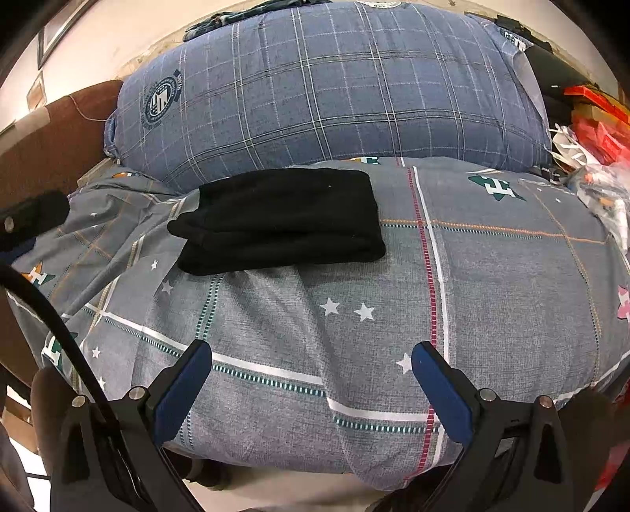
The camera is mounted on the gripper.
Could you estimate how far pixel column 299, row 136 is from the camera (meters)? 0.46m
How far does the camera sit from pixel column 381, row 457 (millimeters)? 129mm
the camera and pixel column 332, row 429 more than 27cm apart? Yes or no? no
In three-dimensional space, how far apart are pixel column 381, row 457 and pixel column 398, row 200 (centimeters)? 29cm
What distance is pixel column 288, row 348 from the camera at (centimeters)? 19cm
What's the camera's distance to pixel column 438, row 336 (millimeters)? 170mm
